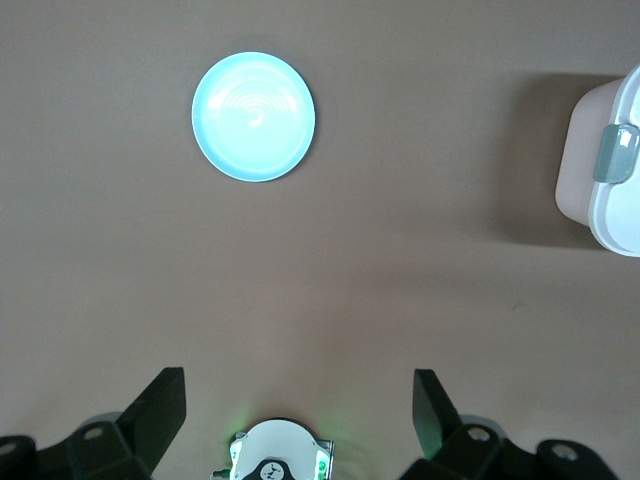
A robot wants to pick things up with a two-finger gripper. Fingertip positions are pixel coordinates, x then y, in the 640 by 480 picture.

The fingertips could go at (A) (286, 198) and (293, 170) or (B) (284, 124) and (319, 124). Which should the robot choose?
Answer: B

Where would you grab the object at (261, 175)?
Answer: [[257, 111], [272, 49]]

